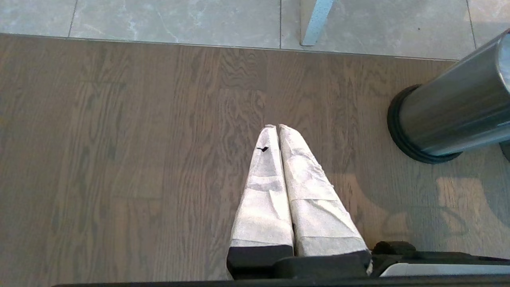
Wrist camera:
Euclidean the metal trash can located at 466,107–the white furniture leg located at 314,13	398 mm
